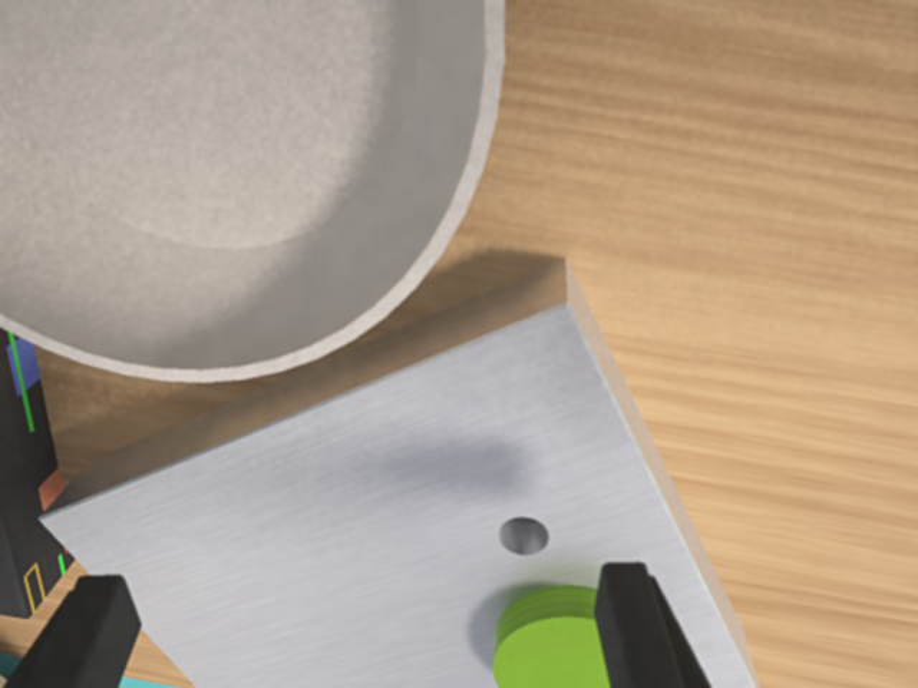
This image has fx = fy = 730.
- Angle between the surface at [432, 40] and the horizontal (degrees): 39
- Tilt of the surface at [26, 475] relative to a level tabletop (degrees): 90
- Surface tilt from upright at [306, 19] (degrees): 90
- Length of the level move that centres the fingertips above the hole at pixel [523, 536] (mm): 26
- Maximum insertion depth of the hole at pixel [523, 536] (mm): 8
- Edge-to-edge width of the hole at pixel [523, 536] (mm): 9
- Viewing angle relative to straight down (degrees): 29
